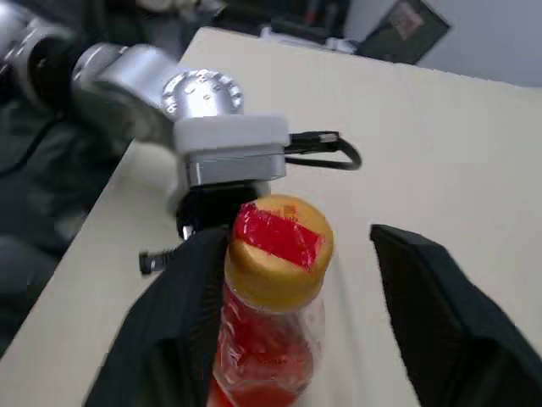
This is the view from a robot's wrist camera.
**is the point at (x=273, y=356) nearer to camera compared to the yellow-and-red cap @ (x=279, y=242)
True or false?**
False.

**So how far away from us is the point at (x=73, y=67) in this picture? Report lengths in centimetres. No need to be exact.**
25 cm.

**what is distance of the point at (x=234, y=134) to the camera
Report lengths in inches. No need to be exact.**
6 in.

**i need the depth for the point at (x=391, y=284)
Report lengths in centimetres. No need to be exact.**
9 cm.

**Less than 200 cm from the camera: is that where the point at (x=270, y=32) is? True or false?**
True.

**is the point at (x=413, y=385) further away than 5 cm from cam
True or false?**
True.

